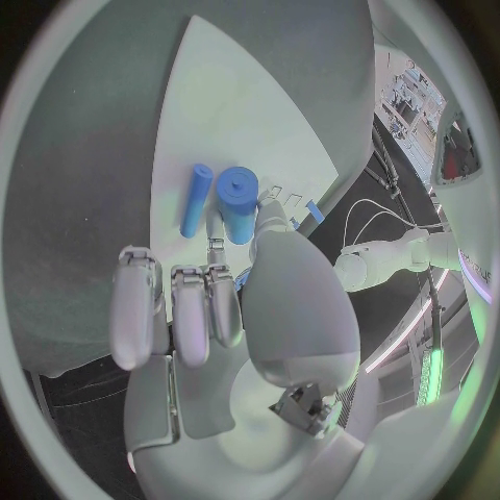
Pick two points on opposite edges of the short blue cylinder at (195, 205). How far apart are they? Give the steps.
Physical span: about 5.2 cm
Opposite edges: (189, 238), (204, 165)
Span in pixels = sqrt((204 - 189)^2 + (238 - 165)^2) = 75 px
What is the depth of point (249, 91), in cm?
6.6
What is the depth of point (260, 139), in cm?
10.1
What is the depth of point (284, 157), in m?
0.135
